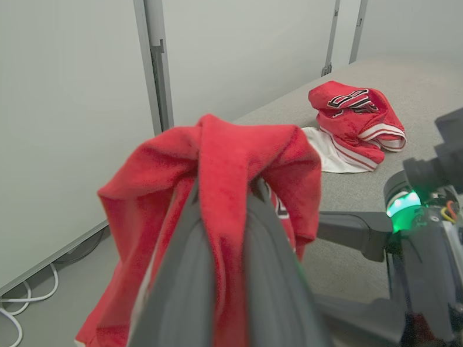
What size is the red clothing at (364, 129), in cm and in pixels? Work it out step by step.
Actual span: about 16.2 cm
Opposite edges: (330, 81), (383, 156)
Apparent span = sqrt((383 - 330)^2 + (156 - 81)^2) = 92 px
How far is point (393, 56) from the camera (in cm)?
114.7
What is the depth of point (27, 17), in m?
0.482
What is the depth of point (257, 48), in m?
1.023
